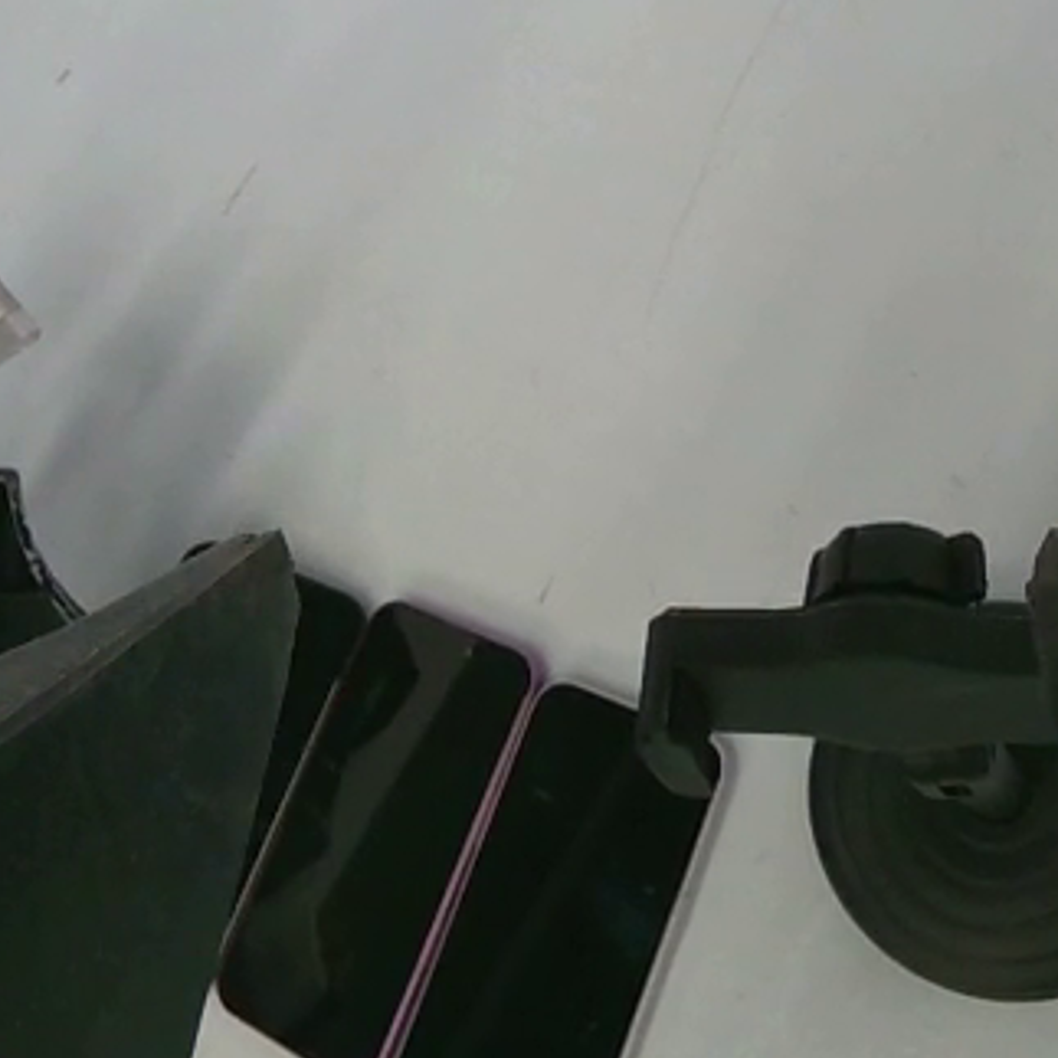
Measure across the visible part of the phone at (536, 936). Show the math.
True size ≈ 6.5 cm
Endpoints: (460, 907), (646, 979)
Apparent size = √((646 − 460)² + (979 − 907)²) = 199 px
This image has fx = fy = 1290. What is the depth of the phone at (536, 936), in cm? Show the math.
Depth = focal length × true size ÷ apparent size = 1290 × 6.5 ÷ 199 = 42.1 cm
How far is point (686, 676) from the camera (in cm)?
20.4
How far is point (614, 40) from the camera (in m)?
0.521
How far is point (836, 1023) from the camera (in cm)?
37.2
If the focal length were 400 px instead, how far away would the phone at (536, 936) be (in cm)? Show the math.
Depth = focal length × true size ÷ apparent size = 400 × 6.5 ÷ 199 = 13.1 cm
